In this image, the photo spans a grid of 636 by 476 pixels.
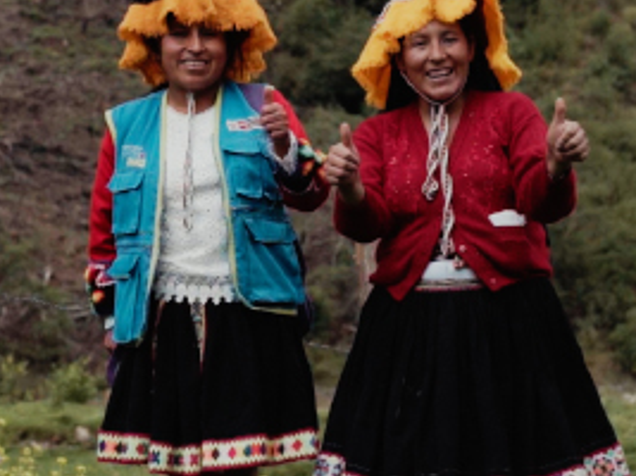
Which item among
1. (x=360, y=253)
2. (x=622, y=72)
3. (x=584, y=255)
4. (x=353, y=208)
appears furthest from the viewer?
(x=622, y=72)

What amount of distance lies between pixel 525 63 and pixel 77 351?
50.7ft

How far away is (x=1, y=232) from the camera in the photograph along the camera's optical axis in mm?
33521

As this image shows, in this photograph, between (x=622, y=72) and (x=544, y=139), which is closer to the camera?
(x=544, y=139)

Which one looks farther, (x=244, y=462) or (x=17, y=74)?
(x=17, y=74)

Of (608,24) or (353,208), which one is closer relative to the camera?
(353,208)

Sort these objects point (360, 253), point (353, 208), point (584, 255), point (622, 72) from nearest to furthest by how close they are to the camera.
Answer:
point (353, 208) < point (360, 253) < point (584, 255) < point (622, 72)

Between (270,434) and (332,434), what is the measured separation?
0.21m

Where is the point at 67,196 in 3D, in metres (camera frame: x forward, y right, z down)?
(35.32, -4.93, -0.82)

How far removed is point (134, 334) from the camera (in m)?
6.15

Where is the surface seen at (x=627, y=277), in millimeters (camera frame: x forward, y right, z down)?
(33482, 5616, 707)

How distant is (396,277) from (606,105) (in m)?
35.1

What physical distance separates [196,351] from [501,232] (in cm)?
112

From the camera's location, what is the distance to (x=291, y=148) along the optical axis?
5.99 meters

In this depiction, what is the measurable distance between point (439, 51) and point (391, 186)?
482 mm

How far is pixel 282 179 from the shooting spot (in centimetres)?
614

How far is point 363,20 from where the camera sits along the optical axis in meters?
39.2

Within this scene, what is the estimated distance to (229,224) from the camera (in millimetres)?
6206

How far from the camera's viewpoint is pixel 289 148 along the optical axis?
5982mm

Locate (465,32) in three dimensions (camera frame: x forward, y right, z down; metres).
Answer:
(6.19, 0.50, -0.70)

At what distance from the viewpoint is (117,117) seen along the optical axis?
21.1 feet

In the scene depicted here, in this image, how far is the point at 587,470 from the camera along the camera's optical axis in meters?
5.81

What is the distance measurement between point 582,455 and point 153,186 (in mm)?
1707
